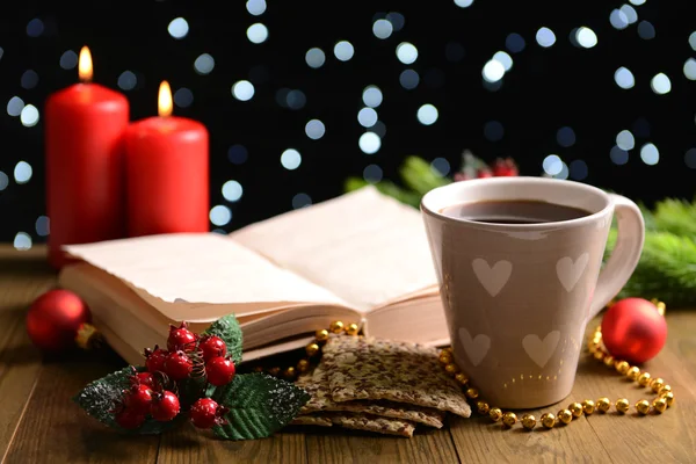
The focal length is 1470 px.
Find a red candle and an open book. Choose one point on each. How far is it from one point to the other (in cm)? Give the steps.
Red candle: pixel (85, 162), depth ≈ 92.8 cm
Open book: pixel (268, 277), depth ≈ 80.5 cm
Difference in the image plane ≈ 14.0 cm
Depth difference = 92.8 - 80.5 = 12.3 cm
Total distance = sqrt(difference in the image plane^2 + depth difference^2) = sqrt(14.0^2 + 12.3^2) = 18.6 cm
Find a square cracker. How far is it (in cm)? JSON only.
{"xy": [390, 374], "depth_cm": 72.7}
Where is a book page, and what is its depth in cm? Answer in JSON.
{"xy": [198, 270], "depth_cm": 81.3}
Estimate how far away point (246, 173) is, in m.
1.161
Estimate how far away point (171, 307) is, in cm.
75.9
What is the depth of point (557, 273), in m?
0.700
